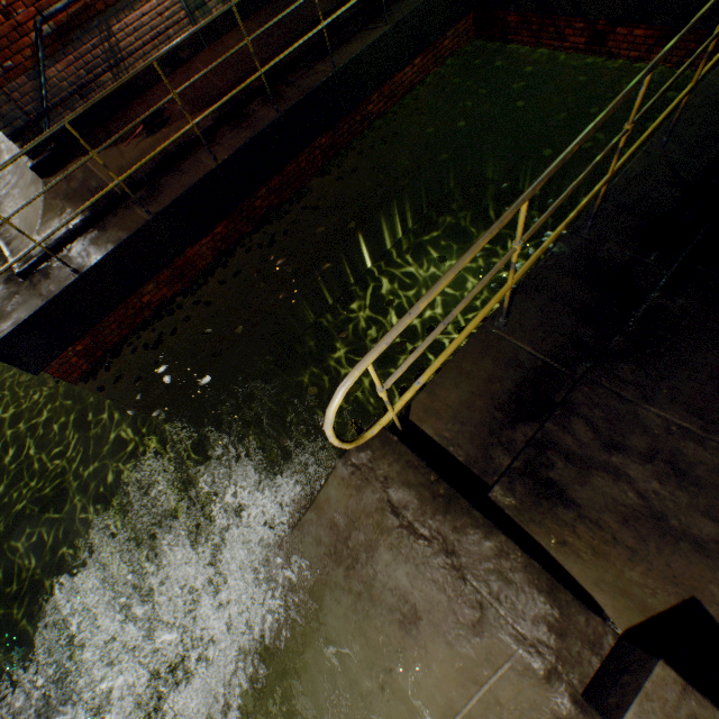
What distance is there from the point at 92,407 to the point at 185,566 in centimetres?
582

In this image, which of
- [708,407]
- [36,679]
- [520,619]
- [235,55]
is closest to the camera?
[520,619]

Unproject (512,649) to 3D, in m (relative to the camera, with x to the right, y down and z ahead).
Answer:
(0.81, 1.53, 1.90)

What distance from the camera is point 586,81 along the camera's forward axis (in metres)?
6.59

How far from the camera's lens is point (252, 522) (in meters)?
7.90

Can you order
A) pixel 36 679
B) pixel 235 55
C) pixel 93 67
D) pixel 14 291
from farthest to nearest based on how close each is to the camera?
pixel 36 679
pixel 235 55
pixel 93 67
pixel 14 291

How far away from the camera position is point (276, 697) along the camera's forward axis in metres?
2.59

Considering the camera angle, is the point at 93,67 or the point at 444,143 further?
the point at 444,143

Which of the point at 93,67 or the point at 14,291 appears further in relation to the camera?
the point at 93,67

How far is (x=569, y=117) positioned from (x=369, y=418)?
7504mm

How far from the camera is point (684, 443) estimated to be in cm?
220

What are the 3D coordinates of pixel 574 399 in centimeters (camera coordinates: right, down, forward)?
(152, 28, 253)

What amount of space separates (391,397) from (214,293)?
4.42 m

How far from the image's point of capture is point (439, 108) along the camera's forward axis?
7945mm

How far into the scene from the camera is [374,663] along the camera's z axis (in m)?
2.24

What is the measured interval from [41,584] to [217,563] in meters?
4.96

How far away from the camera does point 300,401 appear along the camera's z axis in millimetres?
8664

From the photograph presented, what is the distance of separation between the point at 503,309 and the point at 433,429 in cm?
109

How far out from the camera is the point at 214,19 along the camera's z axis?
4.41 m

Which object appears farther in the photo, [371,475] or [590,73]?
[590,73]

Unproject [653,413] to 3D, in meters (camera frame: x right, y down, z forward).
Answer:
(1.92, 0.36, 2.34)

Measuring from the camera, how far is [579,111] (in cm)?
705

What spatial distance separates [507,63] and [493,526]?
8297 millimetres
